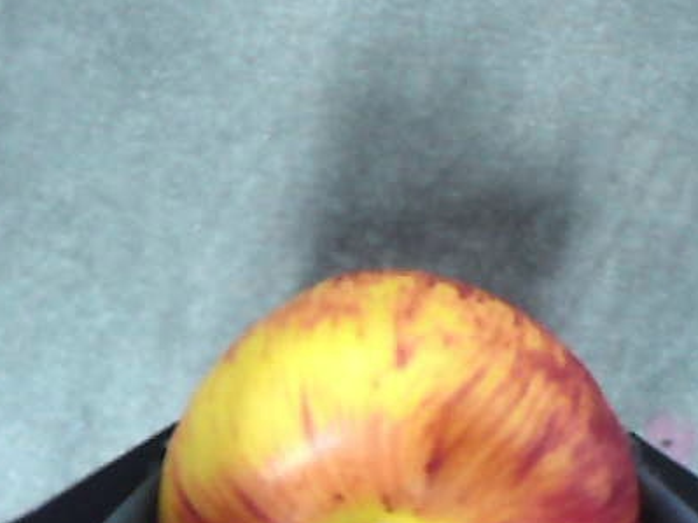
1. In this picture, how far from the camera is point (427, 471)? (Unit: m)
roughly 0.09m
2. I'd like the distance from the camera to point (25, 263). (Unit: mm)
roughly 167mm
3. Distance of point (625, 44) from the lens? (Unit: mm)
roughly 152mm
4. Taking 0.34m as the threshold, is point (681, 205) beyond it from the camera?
no
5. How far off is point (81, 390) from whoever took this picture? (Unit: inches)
roughly 7in
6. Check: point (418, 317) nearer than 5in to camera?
yes
